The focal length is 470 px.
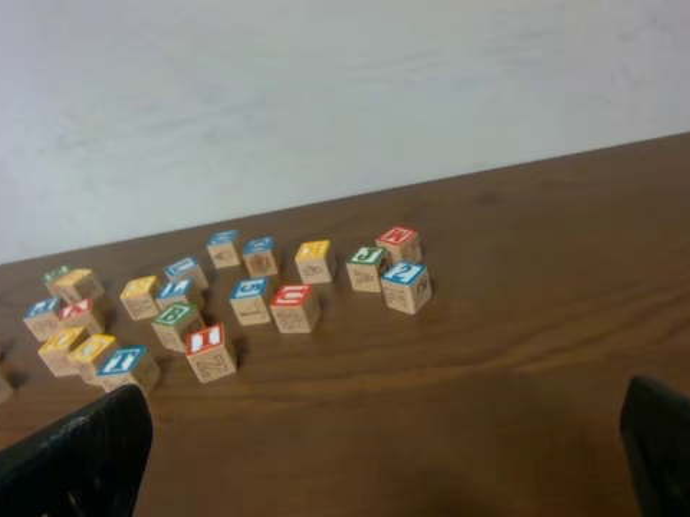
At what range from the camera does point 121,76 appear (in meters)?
0.561

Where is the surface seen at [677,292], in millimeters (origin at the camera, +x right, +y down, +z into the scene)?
(247, 25, 328)

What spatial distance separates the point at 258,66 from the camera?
54.7 cm

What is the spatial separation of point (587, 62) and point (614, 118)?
8.1 cm

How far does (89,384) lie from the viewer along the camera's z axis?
407 mm

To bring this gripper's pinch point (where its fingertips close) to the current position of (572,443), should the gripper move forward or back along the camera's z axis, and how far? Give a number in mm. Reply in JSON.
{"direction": "forward", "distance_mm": 156}

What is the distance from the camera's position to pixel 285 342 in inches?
15.47

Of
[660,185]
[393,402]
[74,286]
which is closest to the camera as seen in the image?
[393,402]

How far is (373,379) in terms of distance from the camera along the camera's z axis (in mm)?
331

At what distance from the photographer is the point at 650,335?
0.987 feet

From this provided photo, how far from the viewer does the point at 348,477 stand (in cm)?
27.0

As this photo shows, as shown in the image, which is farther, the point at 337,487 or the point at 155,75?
the point at 155,75

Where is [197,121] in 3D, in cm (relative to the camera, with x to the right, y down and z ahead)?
(-18.0, -16.9, 58.4)

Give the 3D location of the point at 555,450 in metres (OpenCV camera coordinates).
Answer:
(0.117, 0.106, 0.250)

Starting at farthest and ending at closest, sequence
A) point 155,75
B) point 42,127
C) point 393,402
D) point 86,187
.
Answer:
point 86,187
point 42,127
point 155,75
point 393,402

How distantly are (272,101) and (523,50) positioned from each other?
11.82 inches

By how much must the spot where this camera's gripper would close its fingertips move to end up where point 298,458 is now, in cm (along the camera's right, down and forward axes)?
(-3.5, 8.9, 19.5)

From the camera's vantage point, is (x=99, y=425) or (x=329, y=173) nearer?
(x=99, y=425)

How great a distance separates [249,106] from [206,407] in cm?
36.7

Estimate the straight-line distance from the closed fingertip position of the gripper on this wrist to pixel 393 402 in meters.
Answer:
0.223

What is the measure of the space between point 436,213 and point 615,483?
1.128ft

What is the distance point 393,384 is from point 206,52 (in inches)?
17.13

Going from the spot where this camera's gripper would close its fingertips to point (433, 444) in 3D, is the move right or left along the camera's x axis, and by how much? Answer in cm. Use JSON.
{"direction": "right", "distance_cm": 4.6}

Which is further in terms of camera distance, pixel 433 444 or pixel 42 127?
pixel 42 127

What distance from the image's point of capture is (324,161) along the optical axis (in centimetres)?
60.3

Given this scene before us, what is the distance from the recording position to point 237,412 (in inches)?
13.29

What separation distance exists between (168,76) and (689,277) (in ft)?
1.857
